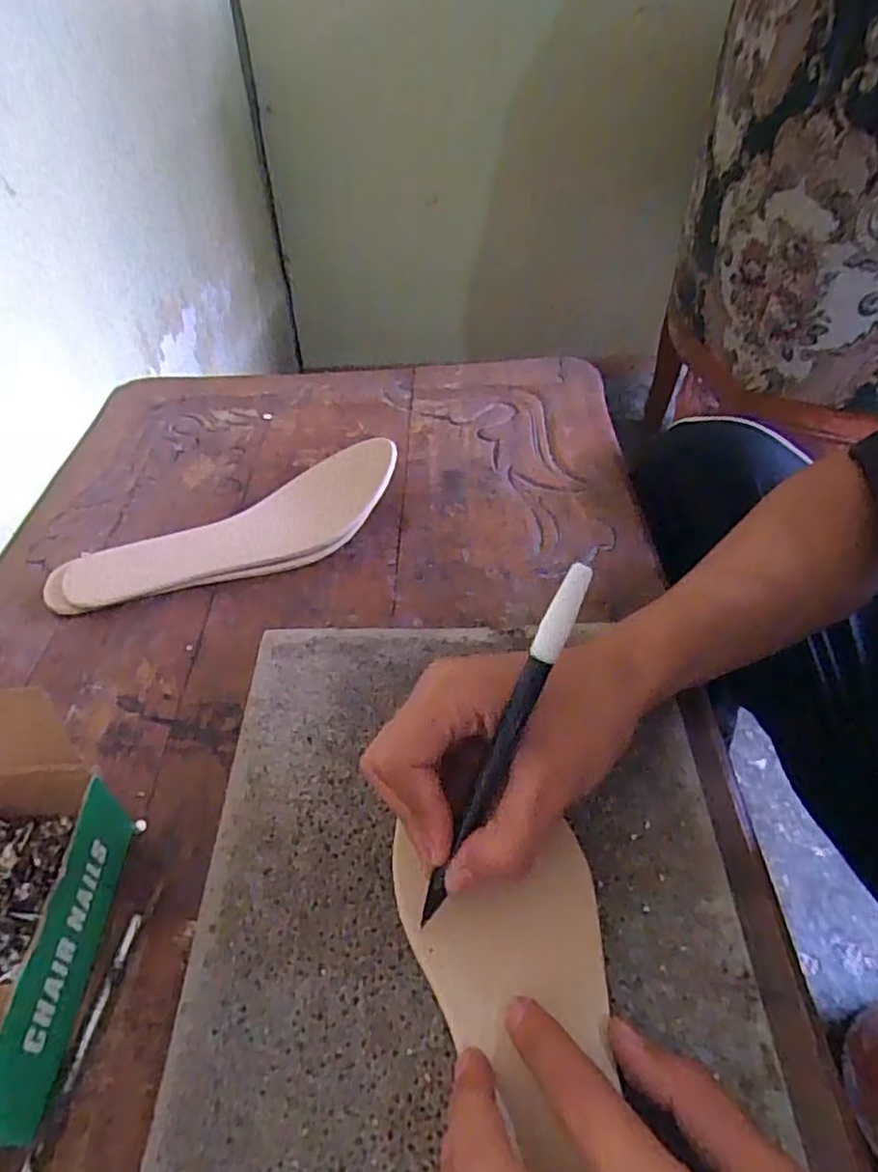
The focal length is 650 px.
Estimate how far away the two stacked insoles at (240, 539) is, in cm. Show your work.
Opposite edges: (48, 609), (396, 466)
Real size across the view ≈ 25.0 cm
Apparent size = √((396 − 48)² + (609 − 466)²) = 376 px
Depth = focal length × real size / apparent size = 650 × 25.0 / 376 = 43.2 cm
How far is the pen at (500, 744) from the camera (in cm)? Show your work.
Opposite edges: (583, 564), (429, 920)
Real size across the view ≈ 14.5 cm
Apparent size = √((583 − 429)² + (920 − 564)²) = 388 px
Depth = focal length × real size / apparent size = 650 × 14.5 / 388 = 24.3 cm
